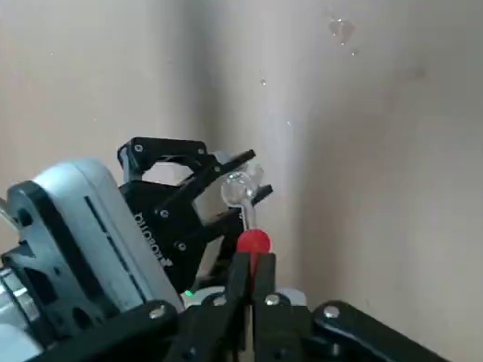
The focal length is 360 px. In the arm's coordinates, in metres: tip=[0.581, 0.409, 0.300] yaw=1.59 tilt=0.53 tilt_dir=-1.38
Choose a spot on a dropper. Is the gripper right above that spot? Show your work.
Dropper: at (253, 241)
Going straight down, the gripper lands at: (398, 147)
Error right in the image ≈ -0.006 m
Error up in the image ≈ 0.009 m (as if seen from straight overhead; perspective puts the point's pixel below the landing spot)
Image right, in the arm's axes = (cos(yaw), sin(yaw)) = (cos(1.59), sin(1.59)) = (-0.019, 1.000)
Image up, in the arm's axes = (-sin(yaw), cos(yaw)) = (-1.000, -0.019)
Move = error right × image right + error up × image up = -0.006 × (-0.019, 1.000) + 0.009 × (-1.000, -0.019) = (-0.009, -0.006) m
Target = tip + move = (0.581, 0.409) + (-0.009, -0.006) = (0.572, 0.403) m
Length of the move = √((-0.009)² + (-0.006)²) = 0.011 m
Lined up (within 0.02 m)? 0.011 < 0.02, so yes
